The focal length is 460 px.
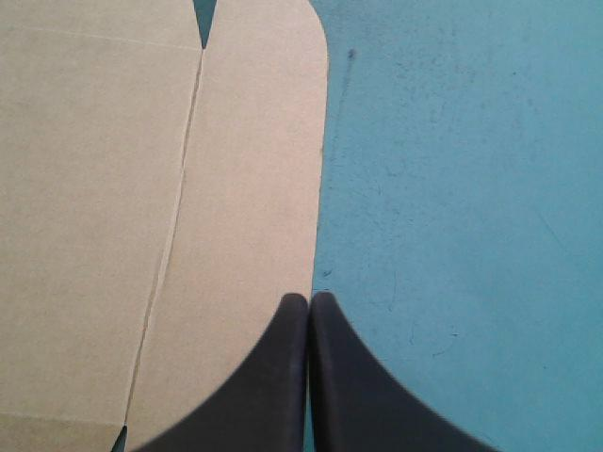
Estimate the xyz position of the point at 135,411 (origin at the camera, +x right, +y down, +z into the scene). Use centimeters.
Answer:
(-9.5, 11.9, 26.9)

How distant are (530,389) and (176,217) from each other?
249mm

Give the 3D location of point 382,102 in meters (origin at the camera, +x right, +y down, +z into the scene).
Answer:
(0.064, -0.080, 0.364)

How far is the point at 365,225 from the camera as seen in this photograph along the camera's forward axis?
323 mm

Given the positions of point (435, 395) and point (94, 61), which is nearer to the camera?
point (435, 395)

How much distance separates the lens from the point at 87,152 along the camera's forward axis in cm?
33.5

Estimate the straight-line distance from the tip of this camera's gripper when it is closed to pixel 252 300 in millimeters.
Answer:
181

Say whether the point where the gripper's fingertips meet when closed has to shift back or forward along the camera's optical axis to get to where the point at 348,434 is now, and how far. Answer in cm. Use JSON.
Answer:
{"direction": "back", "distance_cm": 6.0}

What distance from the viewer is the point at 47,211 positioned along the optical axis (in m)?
0.32

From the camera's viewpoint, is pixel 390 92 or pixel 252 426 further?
pixel 390 92

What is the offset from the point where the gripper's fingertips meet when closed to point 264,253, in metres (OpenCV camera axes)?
(-0.026, 0.001, 0.189)

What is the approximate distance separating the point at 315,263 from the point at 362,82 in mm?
154

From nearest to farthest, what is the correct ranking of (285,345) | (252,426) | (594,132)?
(252,426) < (285,345) < (594,132)

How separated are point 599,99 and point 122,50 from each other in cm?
37.9

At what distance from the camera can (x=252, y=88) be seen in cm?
36.4

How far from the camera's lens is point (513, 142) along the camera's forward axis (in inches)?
13.93

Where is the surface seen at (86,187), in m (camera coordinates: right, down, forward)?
(-0.148, -0.011, 0.323)

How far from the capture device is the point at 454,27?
1.298ft

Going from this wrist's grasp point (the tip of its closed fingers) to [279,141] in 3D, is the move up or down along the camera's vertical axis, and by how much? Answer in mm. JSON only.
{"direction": "up", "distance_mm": 79}

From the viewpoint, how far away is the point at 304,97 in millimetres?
363

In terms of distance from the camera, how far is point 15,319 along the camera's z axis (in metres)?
0.29

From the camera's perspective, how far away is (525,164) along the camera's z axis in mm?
346

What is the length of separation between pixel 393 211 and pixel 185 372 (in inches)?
6.77

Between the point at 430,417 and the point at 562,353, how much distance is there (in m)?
0.28

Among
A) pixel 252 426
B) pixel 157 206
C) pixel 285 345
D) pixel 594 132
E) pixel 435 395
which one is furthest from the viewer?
pixel 594 132

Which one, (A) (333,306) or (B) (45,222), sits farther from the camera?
(B) (45,222)

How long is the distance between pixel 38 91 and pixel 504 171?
1.155ft
